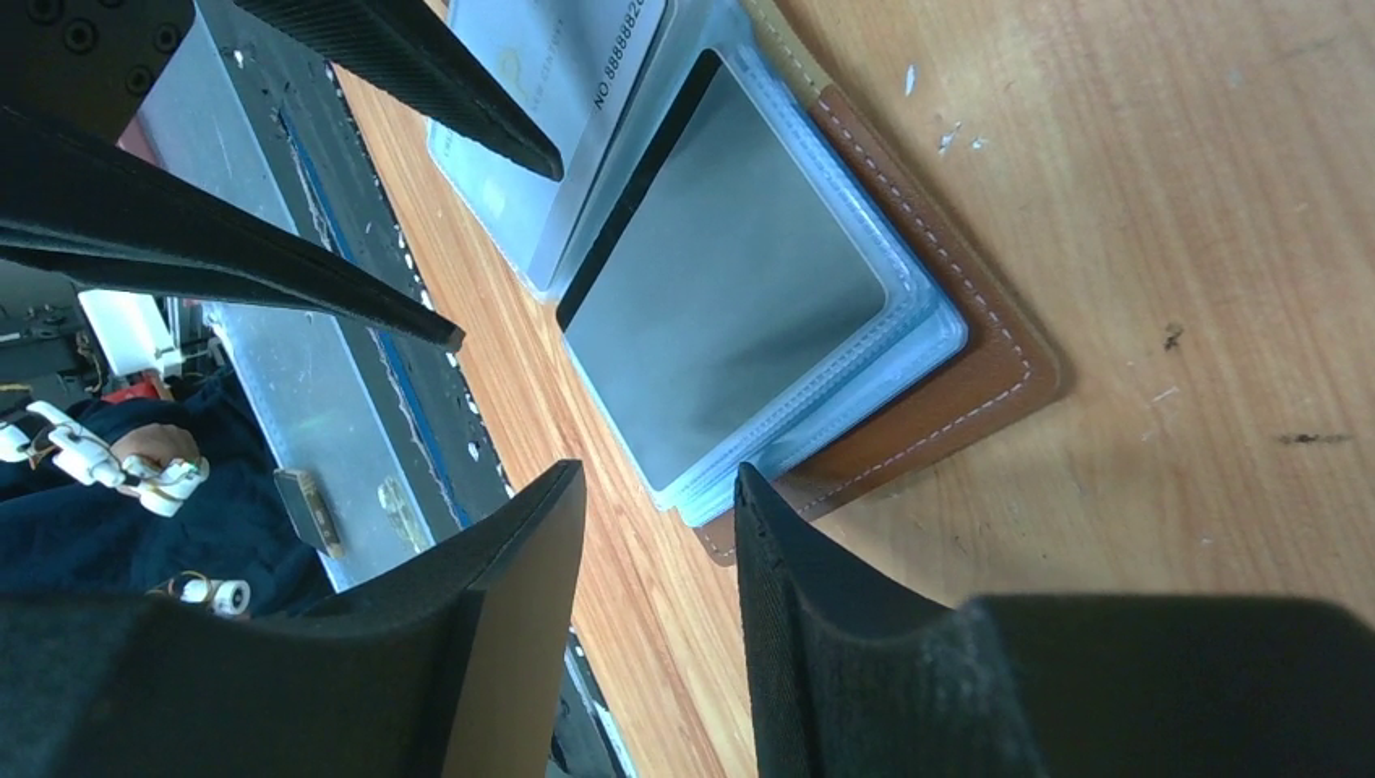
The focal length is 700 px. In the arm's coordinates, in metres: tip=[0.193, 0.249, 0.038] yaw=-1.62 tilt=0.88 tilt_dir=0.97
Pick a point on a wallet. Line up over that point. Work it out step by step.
Wallet: at (999, 381)
Spot straight below the gripper: (688, 458)
Gap right in the image ≈ 0.058 m
Gap up in the image ≈ 0.036 m
Image right, in the arm's axes = (cos(yaw), sin(yaw)) = (cos(-1.62), sin(-1.62)) = (-0.049, -0.999)
Image up, in the arm's axes = (-sin(yaw), cos(yaw)) = (0.999, -0.049)
Move = gap right × image right + gap up × image up = 0.058 × (-0.049, -0.999) + 0.036 × (0.999, -0.049) = (0.033, -0.060) m
New position = tip + move = (0.193, 0.249) + (0.033, -0.060) = (0.226, 0.189) m
Length of the move = √(0.033² + (-0.060)²) = 0.068 m
Lined up before the move (within 0.02 m)? 0.068 ≥ 0.02, so no
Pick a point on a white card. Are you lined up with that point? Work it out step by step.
White card: at (560, 49)
Spot straight below the gripper: (688, 458)
Gap right in the image ≈ -0.034 m
Gap up in the image ≈ 0.082 m
Image right, in the arm's axes = (cos(yaw), sin(yaw)) = (cos(-1.62), sin(-1.62)) = (-0.049, -0.999)
Image up, in the arm's axes = (-sin(yaw), cos(yaw)) = (0.999, -0.049)
Move = gap right × image right + gap up × image up = -0.034 × (-0.049, -0.999) + 0.082 × (0.999, -0.049) = (0.084, 0.030) m
New position = tip + move = (0.193, 0.249) + (0.084, 0.030) = (0.277, 0.279) m
Length of the move = √(0.084² + 0.030²) = 0.089 m
Lined up (within 0.02 m)? 0.089 ≥ 0.02, so no
